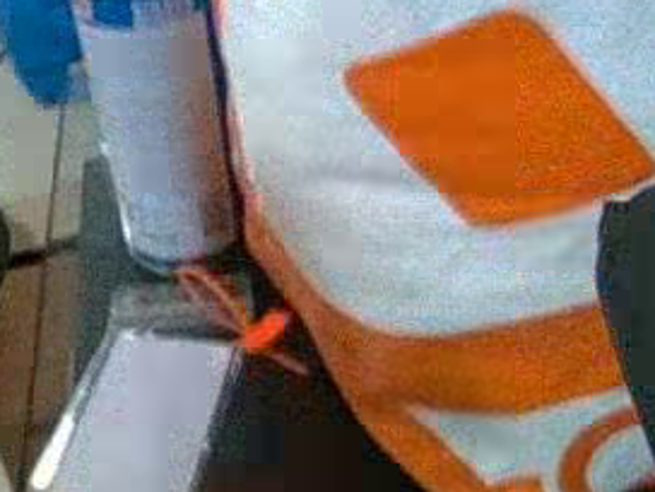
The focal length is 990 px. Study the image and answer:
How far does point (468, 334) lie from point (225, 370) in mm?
135

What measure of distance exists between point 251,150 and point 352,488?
12.9 cm

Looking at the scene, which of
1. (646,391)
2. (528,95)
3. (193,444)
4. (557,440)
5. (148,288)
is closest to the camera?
(646,391)

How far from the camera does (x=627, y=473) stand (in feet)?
1.023

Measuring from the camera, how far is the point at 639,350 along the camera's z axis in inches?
3.80

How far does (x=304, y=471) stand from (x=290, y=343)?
56 millimetres

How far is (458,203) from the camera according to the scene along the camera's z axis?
0.258 meters

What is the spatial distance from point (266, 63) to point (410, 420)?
0.124 meters

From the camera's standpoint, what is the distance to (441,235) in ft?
0.869

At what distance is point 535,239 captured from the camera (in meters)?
0.259

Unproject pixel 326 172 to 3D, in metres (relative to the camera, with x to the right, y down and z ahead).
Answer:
(-0.001, -0.020, 0.269)

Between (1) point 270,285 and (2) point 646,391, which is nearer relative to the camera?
(2) point 646,391

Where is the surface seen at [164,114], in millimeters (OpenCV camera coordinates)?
(-64, -51, 376)

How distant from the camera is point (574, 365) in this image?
0.933ft

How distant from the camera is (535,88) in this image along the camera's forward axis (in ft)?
0.774

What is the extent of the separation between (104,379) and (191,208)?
7.9cm

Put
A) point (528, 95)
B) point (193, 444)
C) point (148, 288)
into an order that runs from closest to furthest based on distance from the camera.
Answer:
point (528, 95), point (193, 444), point (148, 288)

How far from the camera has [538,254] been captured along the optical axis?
26.2 centimetres

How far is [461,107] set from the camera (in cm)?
24.2

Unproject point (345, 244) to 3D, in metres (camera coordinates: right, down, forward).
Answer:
(0.004, 0.000, 0.282)

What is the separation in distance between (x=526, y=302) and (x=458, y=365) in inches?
1.24

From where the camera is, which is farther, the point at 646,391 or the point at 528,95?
the point at 528,95

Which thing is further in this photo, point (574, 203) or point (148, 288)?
point (148, 288)
